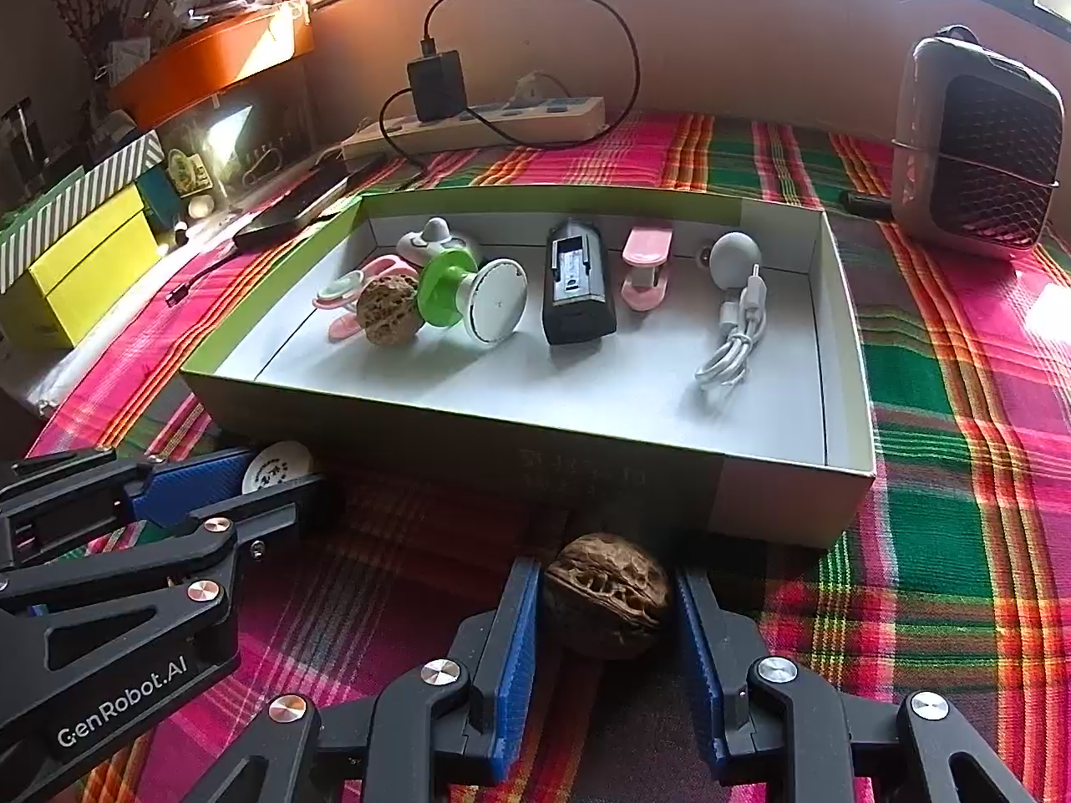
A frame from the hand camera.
If the camera image is displayed rotated a half-turn, which side, left or right, would the white round cap at (x=281, y=462) be on relative to the small heater at (x=978, y=119)? Answer: right
Tapping the pink clip at (x=648, y=244) on its left side as the camera sees it: will that move the pink clip at (x=648, y=244) away from the white round cap at (x=281, y=462)? Answer: yes
Put a dot at the midpoint of the small heater at (x=978, y=119) and the walnut at (x=606, y=594): is the small heater at (x=978, y=119) to the dot's right or left? Answer: right
